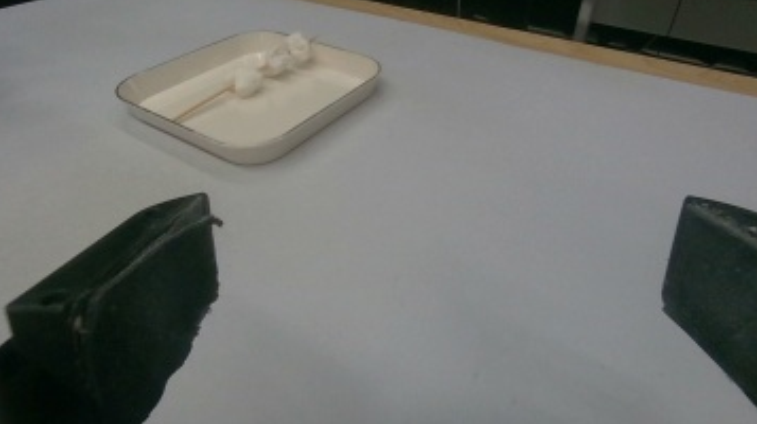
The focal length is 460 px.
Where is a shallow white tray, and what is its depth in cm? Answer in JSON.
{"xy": [251, 128], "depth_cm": 31.1}
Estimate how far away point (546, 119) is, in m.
0.326
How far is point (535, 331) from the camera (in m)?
0.192
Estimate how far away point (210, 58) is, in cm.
38.0
